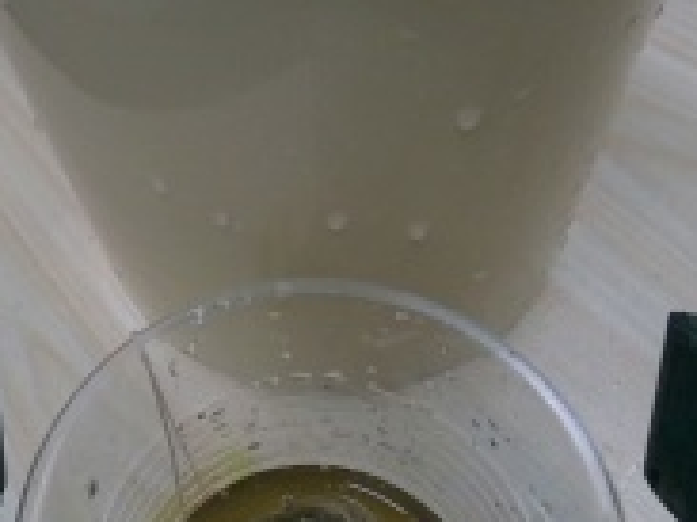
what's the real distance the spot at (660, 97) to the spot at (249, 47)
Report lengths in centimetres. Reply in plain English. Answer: The spot at (249, 47) lies at a distance from the spot at (660, 97) of about 19.8 cm.
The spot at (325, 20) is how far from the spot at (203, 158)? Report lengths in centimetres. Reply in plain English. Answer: A straight line from the spot at (203, 158) to the spot at (325, 20) would be 4.1 cm long.
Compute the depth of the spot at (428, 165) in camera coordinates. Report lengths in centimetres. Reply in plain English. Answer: The camera sees the spot at (428, 165) at a depth of 14.0 cm.
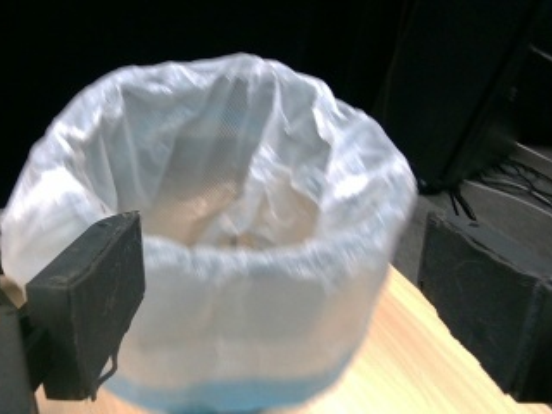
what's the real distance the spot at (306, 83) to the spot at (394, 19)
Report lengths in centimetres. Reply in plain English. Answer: The spot at (394, 19) lies at a distance from the spot at (306, 83) of about 132.4 cm.
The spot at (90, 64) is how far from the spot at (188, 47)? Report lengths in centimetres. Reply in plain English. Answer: A straight line from the spot at (188, 47) to the spot at (90, 64) would be 33.5 cm long.
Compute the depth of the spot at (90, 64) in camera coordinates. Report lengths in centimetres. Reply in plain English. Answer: The camera sees the spot at (90, 64) at a depth of 107.8 cm.
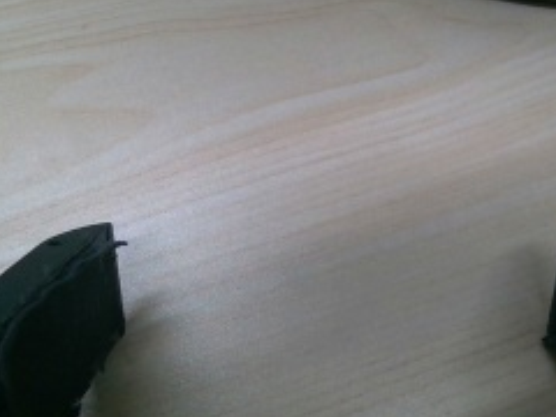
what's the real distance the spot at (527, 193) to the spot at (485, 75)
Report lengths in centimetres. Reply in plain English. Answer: The spot at (485, 75) lies at a distance from the spot at (527, 193) of about 3.7 cm.
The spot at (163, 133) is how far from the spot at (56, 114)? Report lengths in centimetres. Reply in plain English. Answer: A straight line from the spot at (56, 114) to the spot at (163, 133) would be 2.9 cm long.
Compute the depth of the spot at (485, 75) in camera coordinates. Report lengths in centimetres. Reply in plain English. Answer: The camera sees the spot at (485, 75) at a depth of 13.5 cm.
